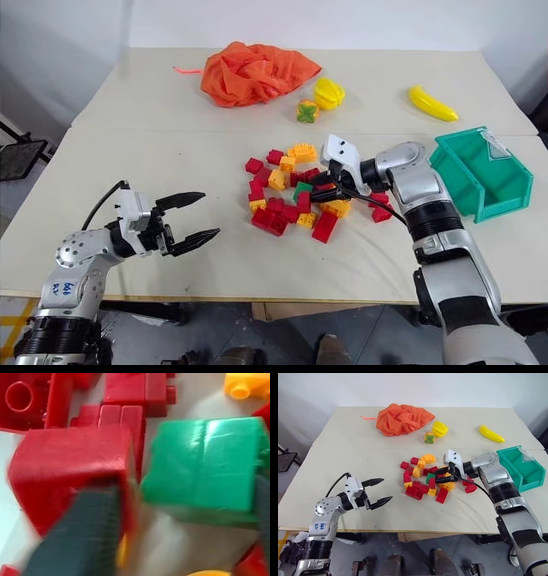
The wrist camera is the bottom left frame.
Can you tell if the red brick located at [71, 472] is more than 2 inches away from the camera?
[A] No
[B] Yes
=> B
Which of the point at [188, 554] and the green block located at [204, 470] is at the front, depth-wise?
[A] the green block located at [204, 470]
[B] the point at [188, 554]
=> A
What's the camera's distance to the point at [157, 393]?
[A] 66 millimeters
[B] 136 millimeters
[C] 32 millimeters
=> B
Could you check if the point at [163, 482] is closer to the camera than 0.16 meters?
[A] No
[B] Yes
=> B
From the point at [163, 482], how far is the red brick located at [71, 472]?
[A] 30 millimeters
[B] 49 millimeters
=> A
